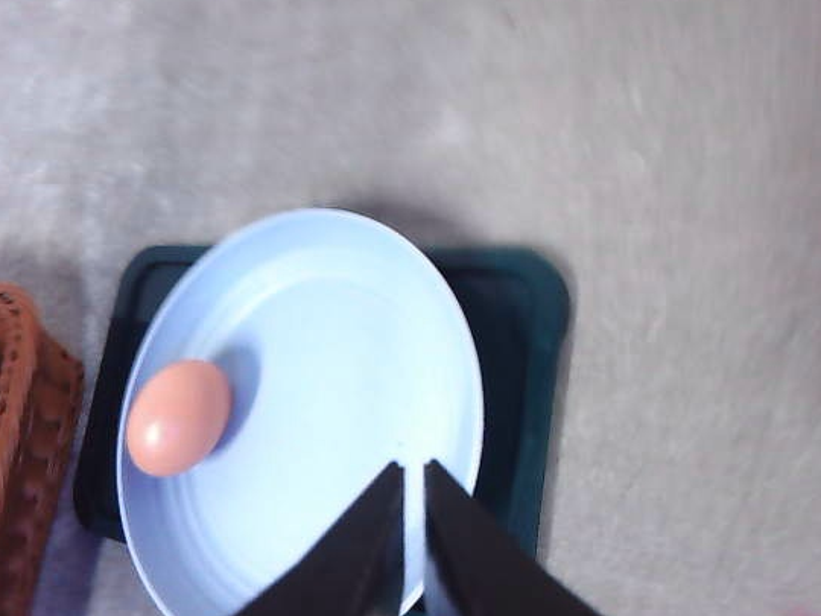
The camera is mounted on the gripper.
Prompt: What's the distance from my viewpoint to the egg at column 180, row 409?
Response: 31.9 cm.

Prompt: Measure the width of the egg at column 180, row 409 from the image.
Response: 5.7 cm.

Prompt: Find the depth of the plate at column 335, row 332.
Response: 32.8 cm.

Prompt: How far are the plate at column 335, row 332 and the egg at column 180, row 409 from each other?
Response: 8.0 cm.

